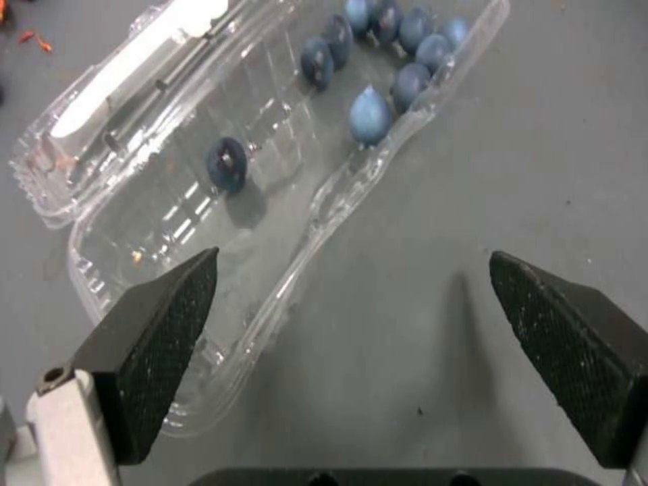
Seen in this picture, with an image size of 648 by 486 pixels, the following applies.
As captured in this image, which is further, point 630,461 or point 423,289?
point 423,289

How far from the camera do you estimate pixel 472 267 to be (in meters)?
0.135

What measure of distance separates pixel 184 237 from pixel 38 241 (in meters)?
0.080

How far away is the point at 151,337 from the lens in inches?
3.07

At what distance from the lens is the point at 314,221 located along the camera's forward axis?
153mm

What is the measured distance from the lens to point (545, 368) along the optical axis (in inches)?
3.60

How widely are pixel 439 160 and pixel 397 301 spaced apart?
0.198 ft

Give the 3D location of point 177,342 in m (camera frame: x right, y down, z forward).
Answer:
(-0.041, 0.020, 0.091)

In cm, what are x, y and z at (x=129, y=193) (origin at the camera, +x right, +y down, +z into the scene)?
(-10.3, -2.1, 17.2)

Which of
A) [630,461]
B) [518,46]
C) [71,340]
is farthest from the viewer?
[518,46]

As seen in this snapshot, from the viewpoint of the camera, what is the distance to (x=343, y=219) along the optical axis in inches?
5.97

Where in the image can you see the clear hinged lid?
[135, 81]

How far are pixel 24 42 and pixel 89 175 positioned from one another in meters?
0.147

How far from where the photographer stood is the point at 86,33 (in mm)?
242

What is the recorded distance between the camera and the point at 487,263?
0.444 ft

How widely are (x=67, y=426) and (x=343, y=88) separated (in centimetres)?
16.6

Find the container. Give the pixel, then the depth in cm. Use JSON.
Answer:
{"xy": [222, 202], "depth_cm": 16.3}

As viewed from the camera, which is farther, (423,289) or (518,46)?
(518,46)

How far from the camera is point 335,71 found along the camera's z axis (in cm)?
18.9
